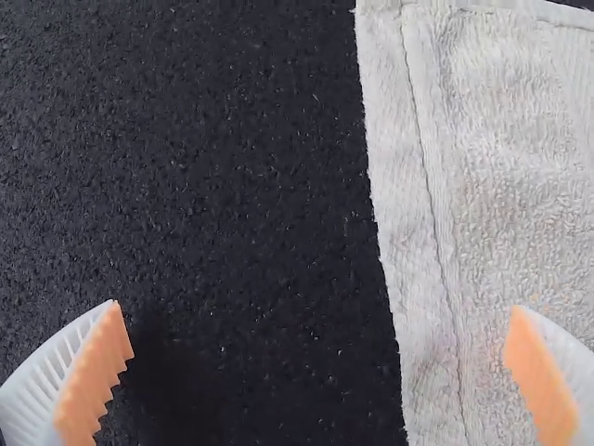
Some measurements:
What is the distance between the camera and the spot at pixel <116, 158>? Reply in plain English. Along the camera's viewing axis, the spot at pixel <116, 158> is 11.9 cm out.
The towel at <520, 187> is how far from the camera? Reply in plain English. The range from the camera to the towel at <520, 187> is 12.4 cm.
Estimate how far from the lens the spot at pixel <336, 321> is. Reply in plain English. From the viewpoint of this photo, the spot at pixel <336, 321> is 11.6 cm away.
